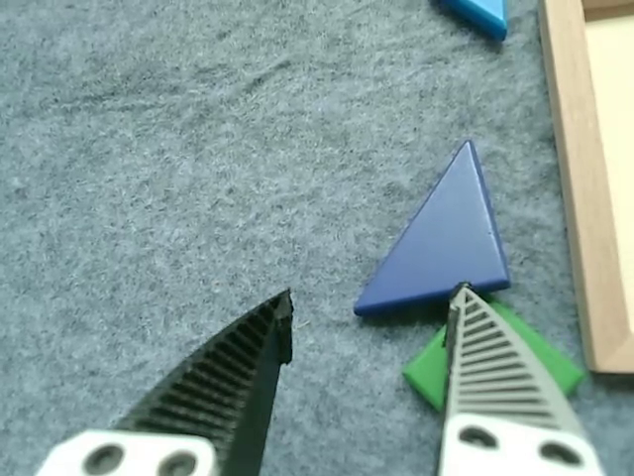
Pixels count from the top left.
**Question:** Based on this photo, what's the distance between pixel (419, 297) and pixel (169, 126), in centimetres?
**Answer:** They're about 11.7 centimetres apart.

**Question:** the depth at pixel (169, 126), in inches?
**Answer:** Approximately 7.0 inches.

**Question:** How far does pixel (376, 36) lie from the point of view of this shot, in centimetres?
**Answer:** Around 16.4 centimetres.

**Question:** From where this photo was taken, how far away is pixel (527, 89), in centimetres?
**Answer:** Roughly 14.8 centimetres from the viewpoint.

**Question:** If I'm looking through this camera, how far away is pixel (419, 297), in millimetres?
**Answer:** Roughly 133 millimetres from the viewpoint.

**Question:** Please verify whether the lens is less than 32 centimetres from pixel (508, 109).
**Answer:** yes

